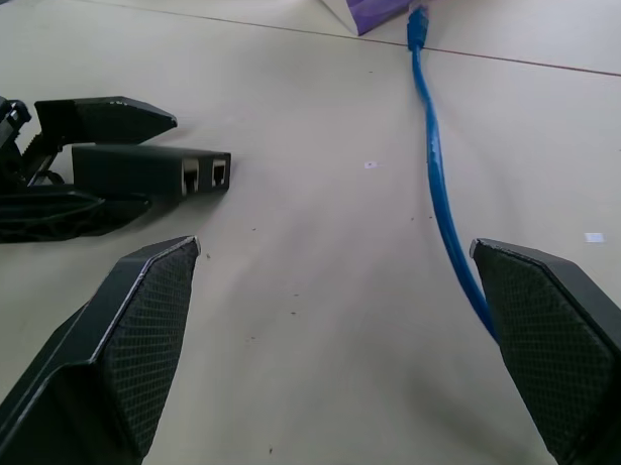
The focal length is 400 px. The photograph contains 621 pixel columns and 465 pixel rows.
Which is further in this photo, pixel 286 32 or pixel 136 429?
pixel 286 32

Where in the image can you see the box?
(151, 172)

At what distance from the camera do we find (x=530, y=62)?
209 mm

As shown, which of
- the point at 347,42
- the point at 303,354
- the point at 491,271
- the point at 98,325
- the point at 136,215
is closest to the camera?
the point at 98,325

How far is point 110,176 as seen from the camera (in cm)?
17.7

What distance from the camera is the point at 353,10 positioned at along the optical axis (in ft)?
0.843

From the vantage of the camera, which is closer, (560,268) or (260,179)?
(560,268)

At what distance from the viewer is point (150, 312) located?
71mm

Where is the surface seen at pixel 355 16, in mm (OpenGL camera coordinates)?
(30, 141, -258)

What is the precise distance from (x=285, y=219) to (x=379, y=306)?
0.060m

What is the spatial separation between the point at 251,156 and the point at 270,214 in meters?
0.044

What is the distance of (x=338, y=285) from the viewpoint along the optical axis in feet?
0.484

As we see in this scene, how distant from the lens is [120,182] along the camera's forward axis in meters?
0.177

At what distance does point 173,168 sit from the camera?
17.3 centimetres

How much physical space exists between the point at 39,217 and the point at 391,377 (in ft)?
0.526

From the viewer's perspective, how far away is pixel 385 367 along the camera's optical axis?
0.396 feet

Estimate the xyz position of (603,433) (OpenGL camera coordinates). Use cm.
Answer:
(4.5, -3.1, -6.1)

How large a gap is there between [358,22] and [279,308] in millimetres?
205
